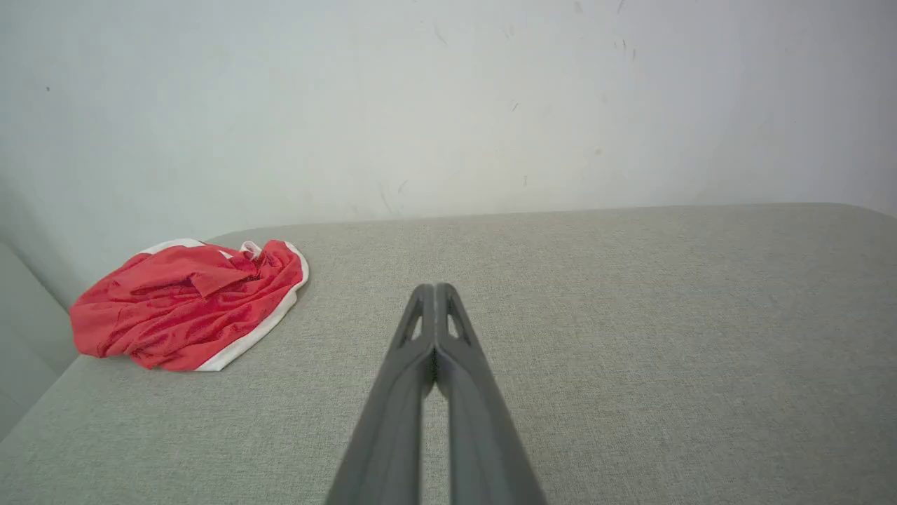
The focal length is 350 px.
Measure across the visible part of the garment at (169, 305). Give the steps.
Real size ≈ 21.8 cm
Edges: (72, 305), (293, 305)
Size in pixels = 293 - 72 = 221 px
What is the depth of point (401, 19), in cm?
48.7
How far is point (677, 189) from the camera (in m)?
0.651
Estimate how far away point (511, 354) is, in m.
0.275
